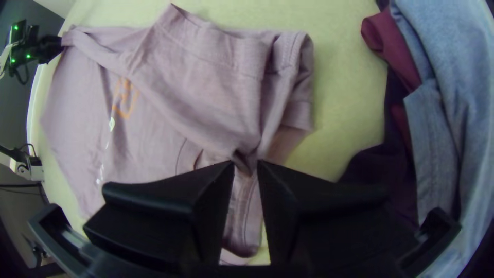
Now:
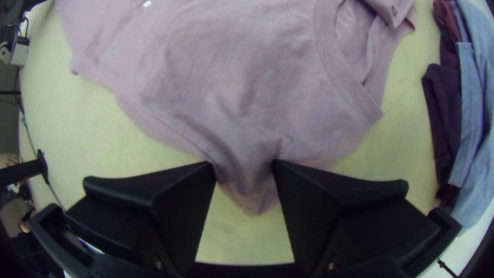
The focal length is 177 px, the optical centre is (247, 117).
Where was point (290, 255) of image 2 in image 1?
out of view
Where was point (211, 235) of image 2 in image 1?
out of view
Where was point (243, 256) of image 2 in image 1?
out of view
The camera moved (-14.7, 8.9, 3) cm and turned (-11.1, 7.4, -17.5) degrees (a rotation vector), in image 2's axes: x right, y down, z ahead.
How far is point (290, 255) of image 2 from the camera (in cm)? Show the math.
In image 1: out of view, so can't triangulate
Estimated depth ≈ 12.5 cm
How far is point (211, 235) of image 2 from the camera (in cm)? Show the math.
In image 1: out of view, so can't triangulate
Estimated depth ≈ 12.6 cm
